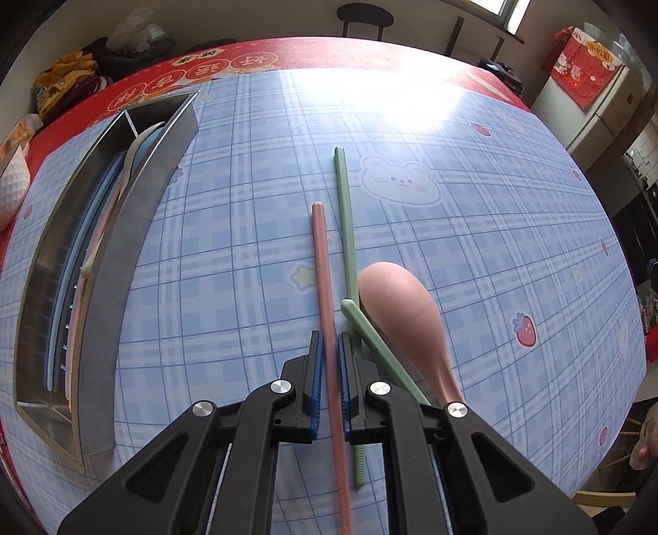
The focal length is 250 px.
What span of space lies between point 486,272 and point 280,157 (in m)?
0.176

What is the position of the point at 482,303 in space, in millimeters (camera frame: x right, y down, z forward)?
(105, 20, 147)

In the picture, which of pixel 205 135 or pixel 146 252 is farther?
pixel 205 135

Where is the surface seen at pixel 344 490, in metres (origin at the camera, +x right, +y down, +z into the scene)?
(0.009, 0.114, 0.097)

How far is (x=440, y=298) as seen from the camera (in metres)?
0.146

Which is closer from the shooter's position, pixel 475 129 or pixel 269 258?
pixel 269 258

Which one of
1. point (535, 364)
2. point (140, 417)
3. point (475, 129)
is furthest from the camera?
point (475, 129)

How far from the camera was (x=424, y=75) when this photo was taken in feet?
0.964

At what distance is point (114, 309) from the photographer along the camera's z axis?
110mm

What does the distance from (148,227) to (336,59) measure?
0.349 meters

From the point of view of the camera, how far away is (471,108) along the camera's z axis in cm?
26.4

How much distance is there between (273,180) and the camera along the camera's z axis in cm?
16.9

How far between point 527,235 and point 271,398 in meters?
0.241

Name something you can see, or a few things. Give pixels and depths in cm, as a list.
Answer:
- blue checked tablecloth [473,255]: 16.1 cm
- pink spoon [405,305]: 12.3 cm
- pink chopstick [323,280]: 14.1 cm

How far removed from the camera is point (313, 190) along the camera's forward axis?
0.551ft

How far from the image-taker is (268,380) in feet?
0.393

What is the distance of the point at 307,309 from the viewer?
13.6 centimetres

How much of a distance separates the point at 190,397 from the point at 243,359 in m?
0.039
